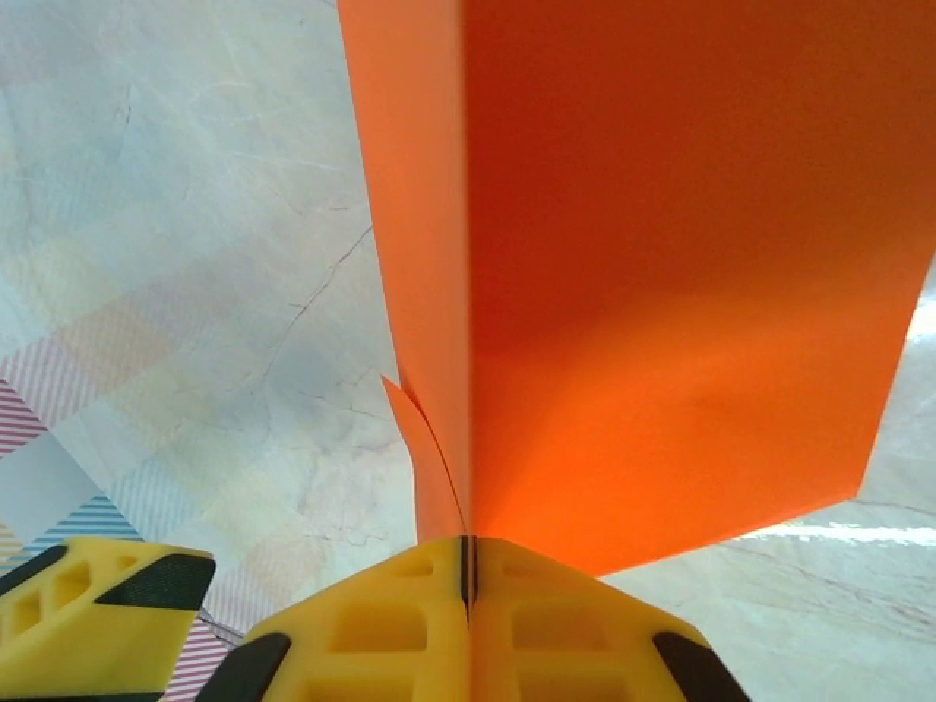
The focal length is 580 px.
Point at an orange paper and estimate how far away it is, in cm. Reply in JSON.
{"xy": [654, 212], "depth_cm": 8.9}
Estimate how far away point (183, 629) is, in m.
0.165
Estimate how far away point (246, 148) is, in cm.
15.3
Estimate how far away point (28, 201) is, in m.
0.262
